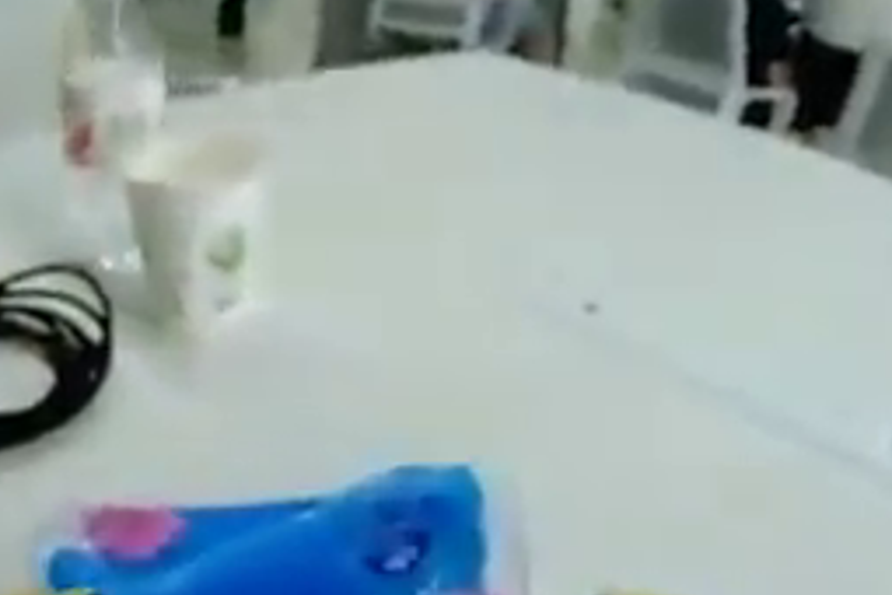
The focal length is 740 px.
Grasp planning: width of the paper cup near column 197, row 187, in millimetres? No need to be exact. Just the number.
59
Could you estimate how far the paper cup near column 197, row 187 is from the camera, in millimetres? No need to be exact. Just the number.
322
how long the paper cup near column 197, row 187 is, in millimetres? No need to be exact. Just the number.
98
